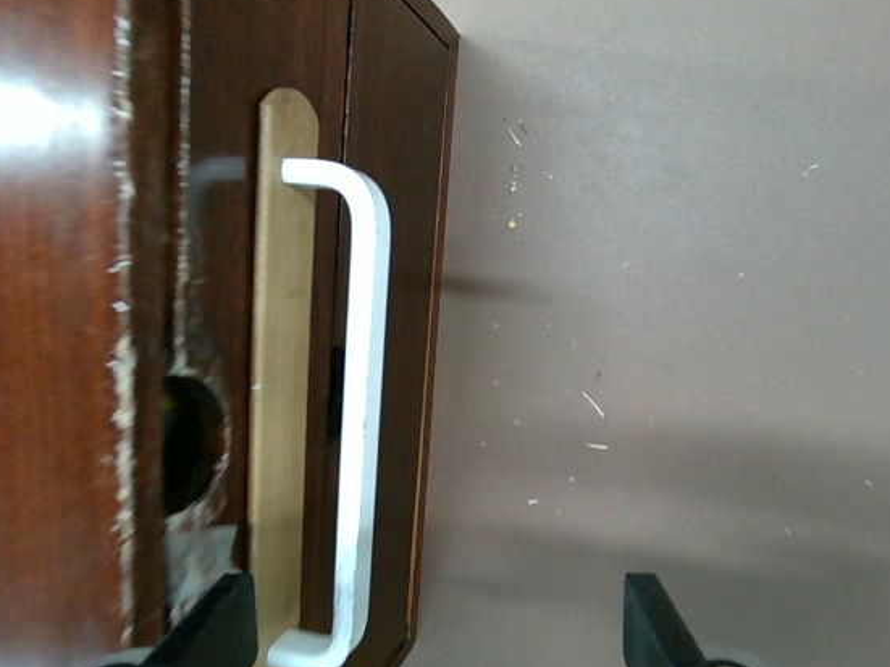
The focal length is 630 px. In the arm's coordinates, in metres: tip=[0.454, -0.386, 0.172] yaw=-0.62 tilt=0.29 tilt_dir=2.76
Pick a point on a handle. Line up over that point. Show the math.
Handle: at (310, 656)
Going straight down, the gripper lands at: (554, 422)
Offset right in the picture ≈ -0.046 m
Offset up in the picture ≈ -0.033 m
Picture right, in the arm's axes = (cos(yaw), sin(yaw)) = (cos(-0.62), sin(-0.62)) = (0.814, -0.581)
Picture up, in the arm's axes = (-sin(yaw), cos(yaw)) = (0.581, 0.814)
Move = offset right × picture right + offset up × picture up = -0.046 × (0.814, -0.581) + (-0.033) × (0.581, 0.814) = (-0.057, 0.000) m
Goal = tip + move = (0.454, -0.386) + (-0.057, 0.000) = (0.397, -0.386) m
Distance to move = √((-0.057)² + 0.000²) = 0.057 m
Lined up before the move (within 0.02 m)? 0.057 ≥ 0.02, so no
